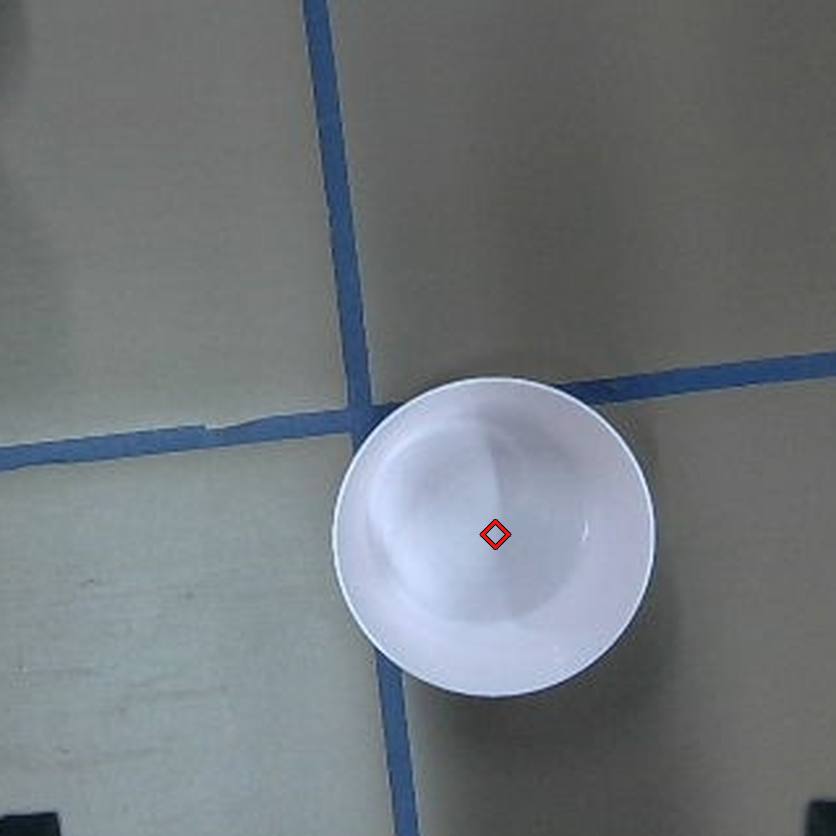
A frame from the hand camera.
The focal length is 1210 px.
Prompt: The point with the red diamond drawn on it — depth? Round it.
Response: Depth: 49 cm.

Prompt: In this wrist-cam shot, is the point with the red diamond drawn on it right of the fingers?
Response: yes

